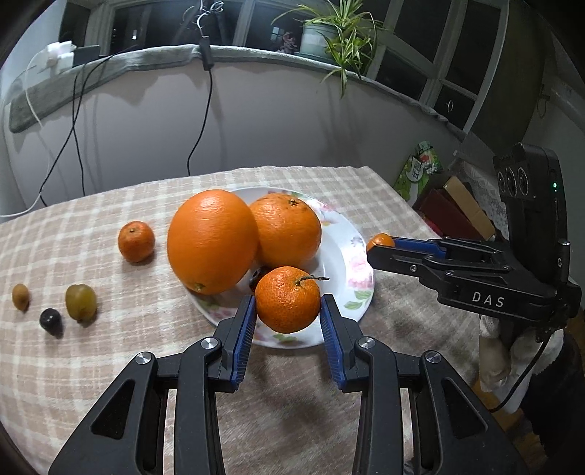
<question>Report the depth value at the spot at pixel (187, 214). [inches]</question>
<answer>Around 5.1 inches.</answer>
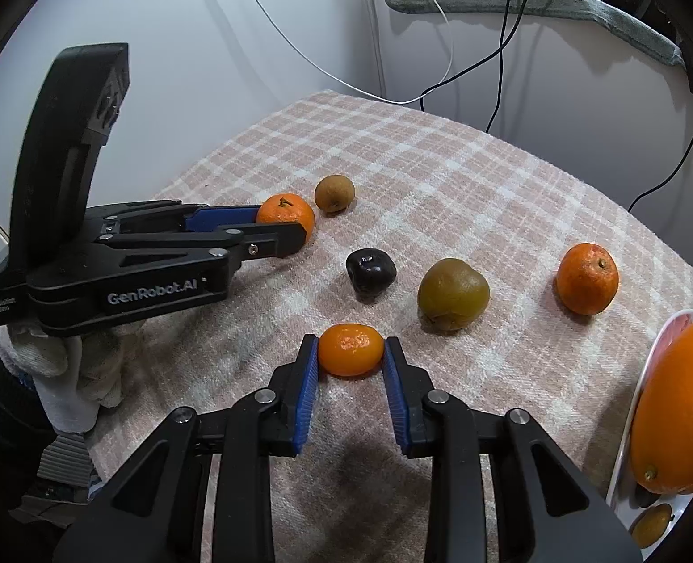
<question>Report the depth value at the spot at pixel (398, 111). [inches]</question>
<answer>Around 10.0 inches.</answer>
